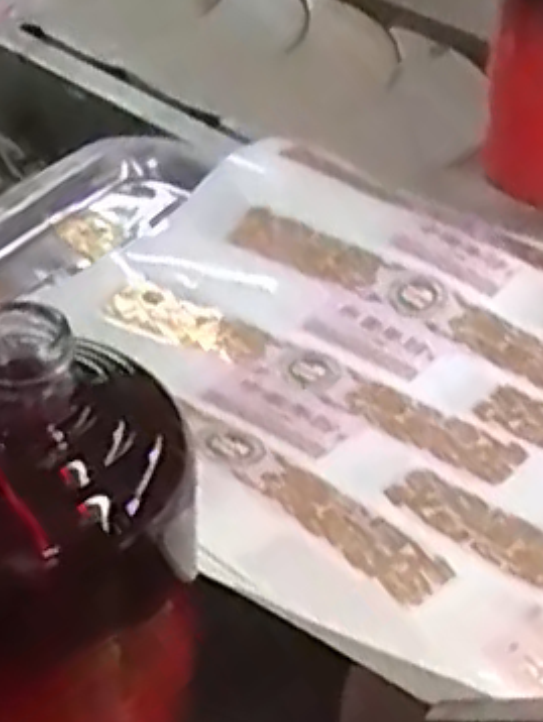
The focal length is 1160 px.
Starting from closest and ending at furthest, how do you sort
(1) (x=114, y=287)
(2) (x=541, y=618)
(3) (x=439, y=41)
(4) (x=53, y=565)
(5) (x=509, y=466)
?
1. (4) (x=53, y=565)
2. (2) (x=541, y=618)
3. (5) (x=509, y=466)
4. (1) (x=114, y=287)
5. (3) (x=439, y=41)

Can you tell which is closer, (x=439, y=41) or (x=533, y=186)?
(x=533, y=186)

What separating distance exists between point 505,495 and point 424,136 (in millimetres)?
307

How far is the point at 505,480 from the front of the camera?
430 mm

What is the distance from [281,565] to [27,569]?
0.116 meters

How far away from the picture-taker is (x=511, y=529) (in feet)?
1.337

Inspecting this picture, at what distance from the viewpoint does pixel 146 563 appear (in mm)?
286

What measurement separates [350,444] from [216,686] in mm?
109

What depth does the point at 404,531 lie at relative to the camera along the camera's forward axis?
40.0 cm

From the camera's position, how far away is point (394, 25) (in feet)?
2.429

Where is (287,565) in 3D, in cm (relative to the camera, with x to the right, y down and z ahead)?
(0.5, 6.5, 37.4)

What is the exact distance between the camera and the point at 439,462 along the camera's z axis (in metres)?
0.437

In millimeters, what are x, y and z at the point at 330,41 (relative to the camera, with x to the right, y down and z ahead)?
(38, -209, 747)

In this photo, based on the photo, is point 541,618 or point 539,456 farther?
point 539,456

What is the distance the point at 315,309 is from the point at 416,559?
0.508 feet

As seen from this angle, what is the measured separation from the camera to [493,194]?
0.641 meters

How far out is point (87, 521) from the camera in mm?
276

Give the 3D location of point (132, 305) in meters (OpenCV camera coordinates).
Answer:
(-0.060, -0.024, 0.503)

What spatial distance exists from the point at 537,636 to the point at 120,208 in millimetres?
301

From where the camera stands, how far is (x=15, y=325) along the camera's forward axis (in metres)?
0.274

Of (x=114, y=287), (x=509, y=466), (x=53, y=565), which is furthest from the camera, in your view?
(x=114, y=287)

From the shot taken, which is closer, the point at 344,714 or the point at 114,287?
the point at 344,714

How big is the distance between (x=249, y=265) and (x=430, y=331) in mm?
92
